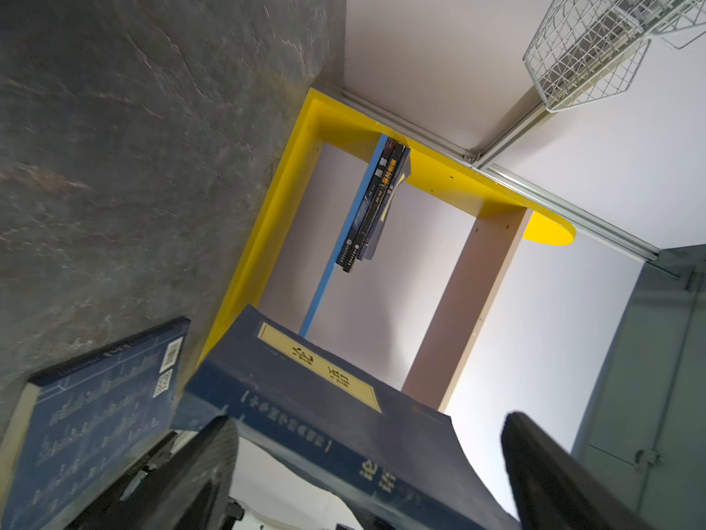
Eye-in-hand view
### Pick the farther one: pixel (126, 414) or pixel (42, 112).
pixel (126, 414)

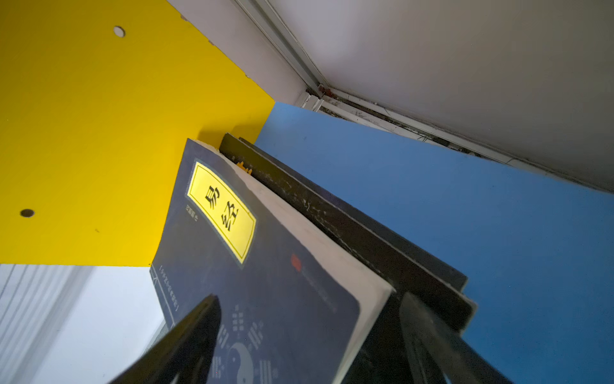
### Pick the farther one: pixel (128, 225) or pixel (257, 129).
pixel (257, 129)

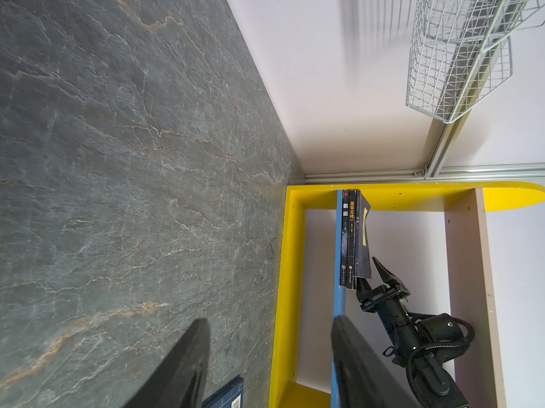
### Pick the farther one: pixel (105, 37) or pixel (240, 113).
pixel (240, 113)

